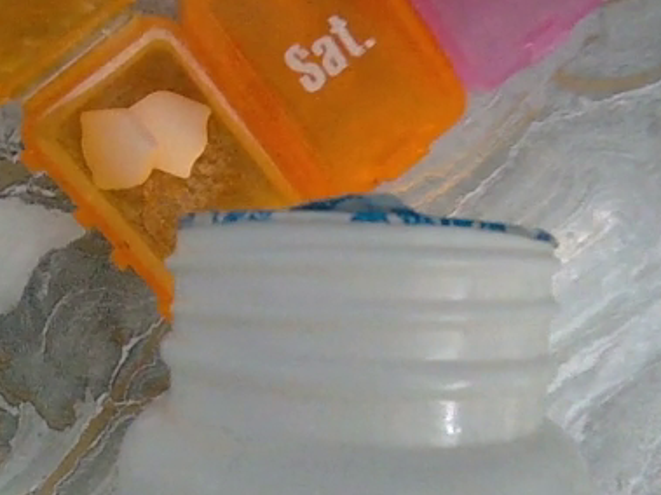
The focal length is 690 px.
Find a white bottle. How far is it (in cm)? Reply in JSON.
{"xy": [349, 424], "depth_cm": 5.4}
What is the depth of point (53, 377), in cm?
12.3
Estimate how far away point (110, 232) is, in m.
0.107
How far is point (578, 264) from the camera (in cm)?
14.2
